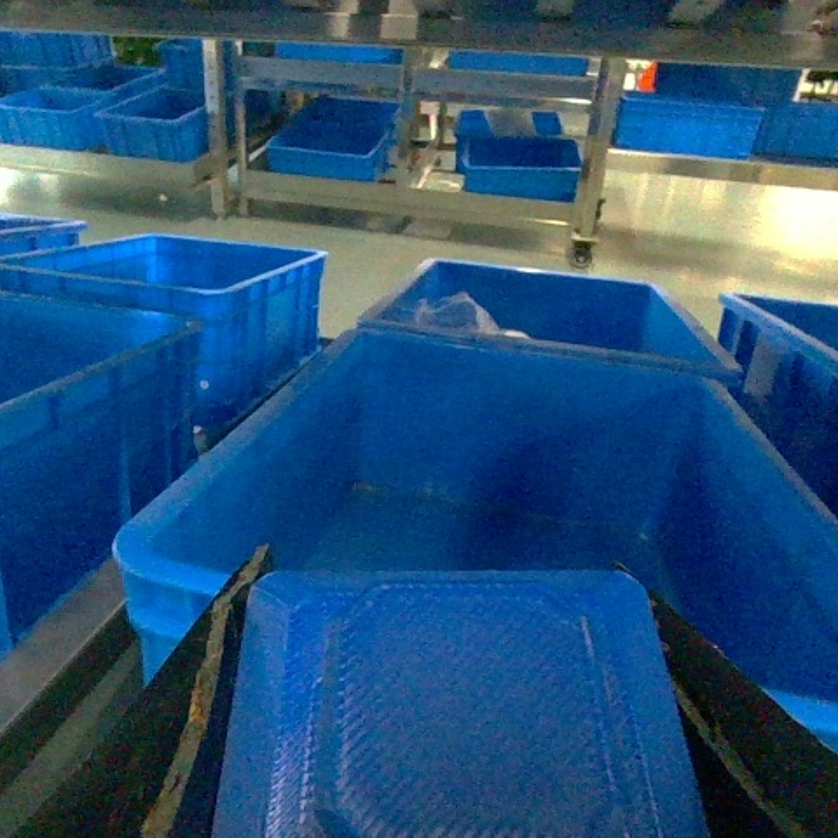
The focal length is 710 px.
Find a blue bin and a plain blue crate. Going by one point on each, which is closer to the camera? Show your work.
Blue bin: pixel (254, 295), depth ~ 85.1 cm
Plain blue crate: pixel (384, 702), depth ~ 6.4 cm
Compare the depths: 6.4 < 85.1
Closer: plain blue crate
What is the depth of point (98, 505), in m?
0.524
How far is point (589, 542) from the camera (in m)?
0.631
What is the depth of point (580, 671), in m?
0.067
